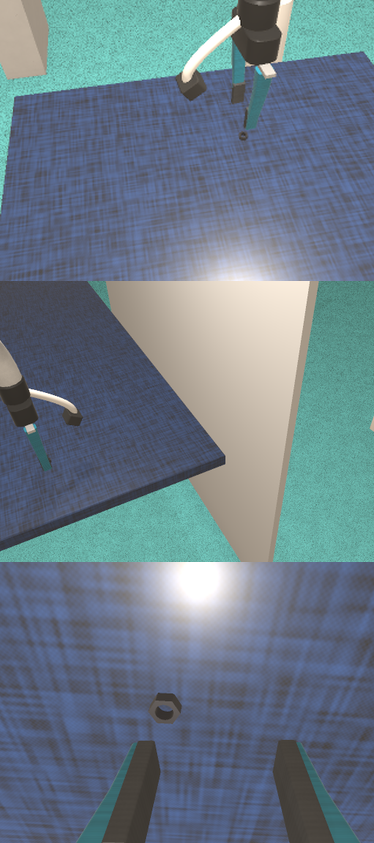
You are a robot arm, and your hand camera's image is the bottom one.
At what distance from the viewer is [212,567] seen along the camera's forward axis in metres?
0.09

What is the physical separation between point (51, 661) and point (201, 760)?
0.289ft

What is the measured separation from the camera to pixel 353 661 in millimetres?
100

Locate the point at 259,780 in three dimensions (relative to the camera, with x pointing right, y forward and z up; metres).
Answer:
(0.044, 0.147, -0.047)

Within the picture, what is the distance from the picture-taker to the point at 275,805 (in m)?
0.16

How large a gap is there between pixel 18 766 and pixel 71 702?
0.06 meters

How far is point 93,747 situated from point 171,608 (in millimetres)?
88

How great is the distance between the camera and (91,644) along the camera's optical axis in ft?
0.35

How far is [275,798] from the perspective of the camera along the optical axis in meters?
0.16

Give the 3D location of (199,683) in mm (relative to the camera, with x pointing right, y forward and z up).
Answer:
(6, 113, 9)

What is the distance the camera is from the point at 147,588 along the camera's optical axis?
93mm

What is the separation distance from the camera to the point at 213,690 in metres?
0.12

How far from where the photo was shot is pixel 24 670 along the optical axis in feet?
0.39

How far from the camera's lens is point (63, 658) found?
0.11m

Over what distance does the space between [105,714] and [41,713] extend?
0.03 meters

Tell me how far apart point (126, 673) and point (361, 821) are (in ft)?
0.60

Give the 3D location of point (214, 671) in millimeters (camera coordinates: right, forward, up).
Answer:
(12, 109, 14)
